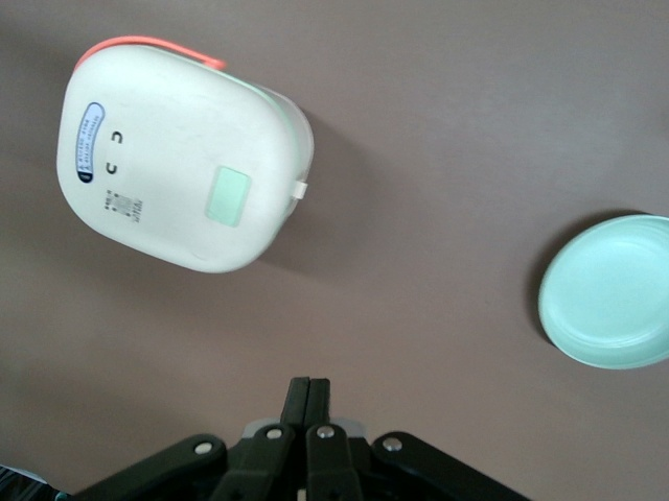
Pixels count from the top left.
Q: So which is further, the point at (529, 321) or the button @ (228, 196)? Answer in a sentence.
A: Of the point at (529, 321) and the button @ (228, 196), the more remote from the camera is the point at (529, 321).
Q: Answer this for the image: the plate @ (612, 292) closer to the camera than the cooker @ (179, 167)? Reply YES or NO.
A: NO
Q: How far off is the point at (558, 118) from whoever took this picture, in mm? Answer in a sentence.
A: The distance from the camera to the point at (558, 118) is 444 millimeters.
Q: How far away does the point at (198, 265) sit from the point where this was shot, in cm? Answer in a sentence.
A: Measured from the camera, the point at (198, 265) is 34.4 centimeters away.
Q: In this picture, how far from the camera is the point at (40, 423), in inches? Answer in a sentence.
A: The camera is separated from the point at (40, 423) by 25.6 inches.
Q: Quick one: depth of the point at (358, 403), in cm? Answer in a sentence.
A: Looking through the camera, the point at (358, 403) is about 58.3 centimeters away.
